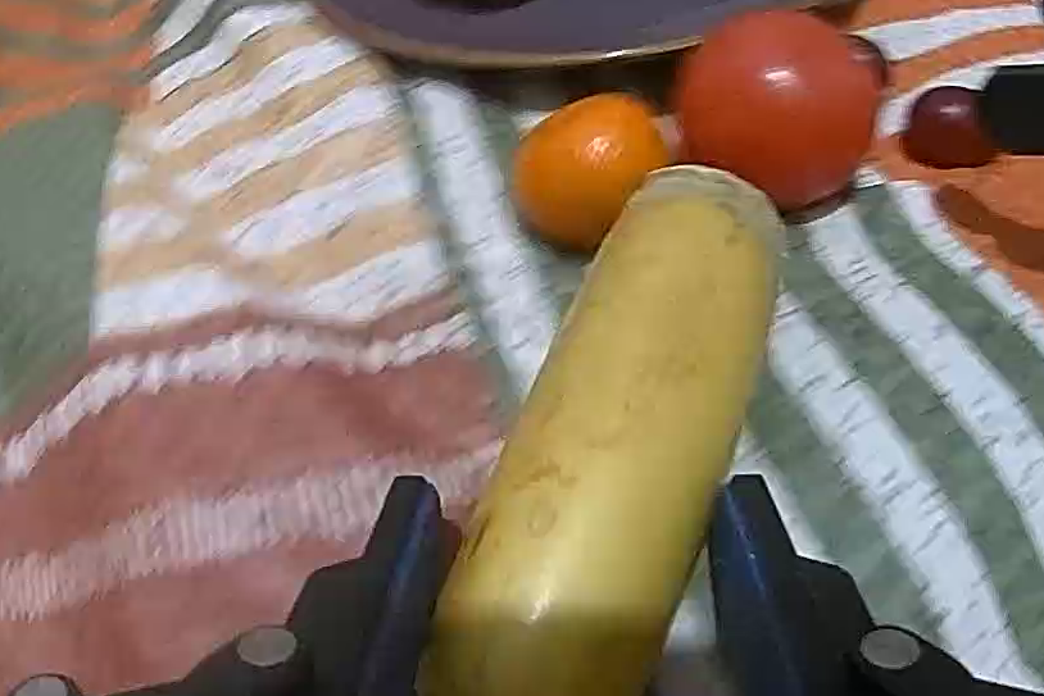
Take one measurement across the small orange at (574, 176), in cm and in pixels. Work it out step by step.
True size ≈ 3.6 cm
Opposite edges: (531, 226), (640, 100)
Size in pixels = √((640 − 531)² + (226 − 100)²) = 167 px
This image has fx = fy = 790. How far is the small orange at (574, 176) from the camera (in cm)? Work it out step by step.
Distance from the camera = focal length × true size / size in pixels = 790 × 3.6 / 167 = 17.0 cm
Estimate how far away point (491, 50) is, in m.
0.186
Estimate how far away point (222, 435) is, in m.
0.142
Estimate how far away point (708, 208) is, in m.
0.138
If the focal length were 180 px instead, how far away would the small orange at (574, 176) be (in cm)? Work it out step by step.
Distance from the camera = focal length × true size / size in pixels = 180 × 3.6 / 167 = 3.9 cm
